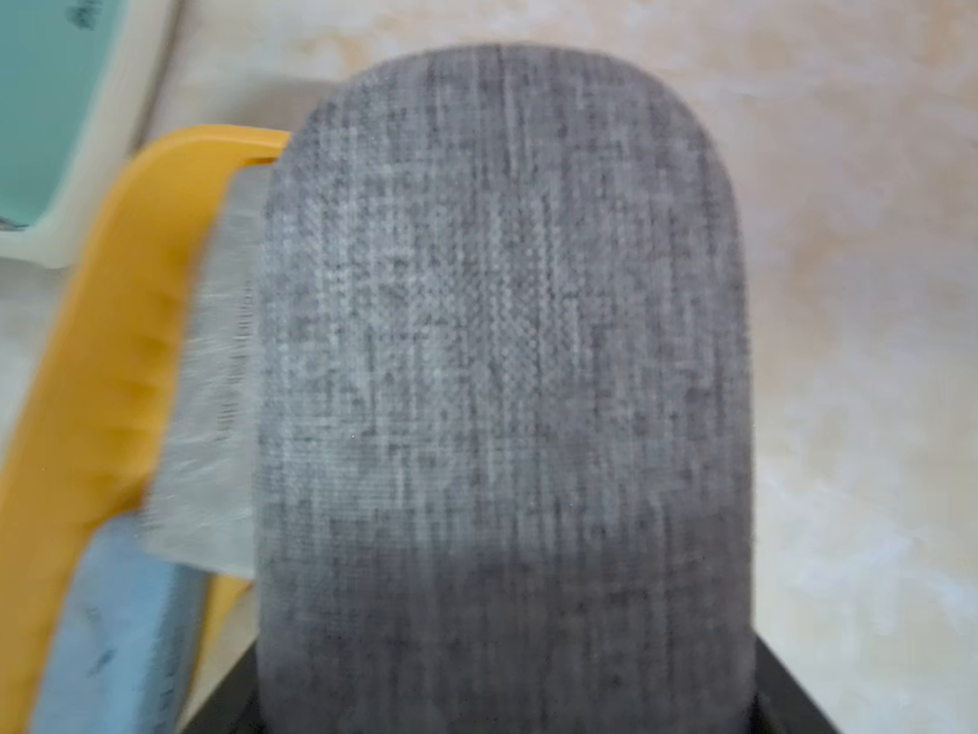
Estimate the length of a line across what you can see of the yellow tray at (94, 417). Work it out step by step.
True span ≈ 5.9 cm
Edge pixels: (4, 461), (123, 509)
Span in the image = √((123 - 4)² + (509 - 461)²) = 128 px
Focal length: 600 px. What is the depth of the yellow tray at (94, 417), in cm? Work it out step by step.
Depth = focal length × true span / span in the image = 600 × 5.9 / 128 = 27.7 cm
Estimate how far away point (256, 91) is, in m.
0.374
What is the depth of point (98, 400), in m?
0.289
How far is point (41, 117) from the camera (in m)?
0.315
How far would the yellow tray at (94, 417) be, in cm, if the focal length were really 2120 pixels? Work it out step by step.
Depth = focal length × true span / span in the image = 2120 × 5.9 / 128 = 97.7 cm
